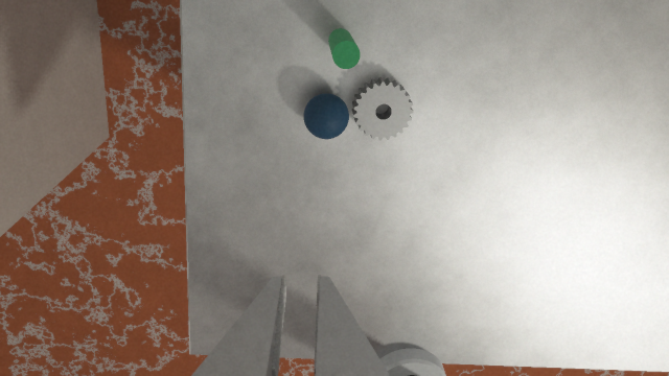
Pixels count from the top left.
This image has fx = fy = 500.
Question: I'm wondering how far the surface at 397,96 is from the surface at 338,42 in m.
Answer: 0.089 m

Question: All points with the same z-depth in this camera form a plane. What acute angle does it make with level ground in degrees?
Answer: 25°

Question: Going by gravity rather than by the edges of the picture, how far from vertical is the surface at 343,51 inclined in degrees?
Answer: 90°

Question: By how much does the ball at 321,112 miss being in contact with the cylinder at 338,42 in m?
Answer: 0.033 m

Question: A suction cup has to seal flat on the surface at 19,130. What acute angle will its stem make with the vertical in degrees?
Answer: 90°

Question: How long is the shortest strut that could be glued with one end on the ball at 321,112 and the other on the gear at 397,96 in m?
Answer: 0.004 m

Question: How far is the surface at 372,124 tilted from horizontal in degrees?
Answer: 0°

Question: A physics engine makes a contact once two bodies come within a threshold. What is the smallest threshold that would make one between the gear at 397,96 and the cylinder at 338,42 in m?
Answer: 0.032 m

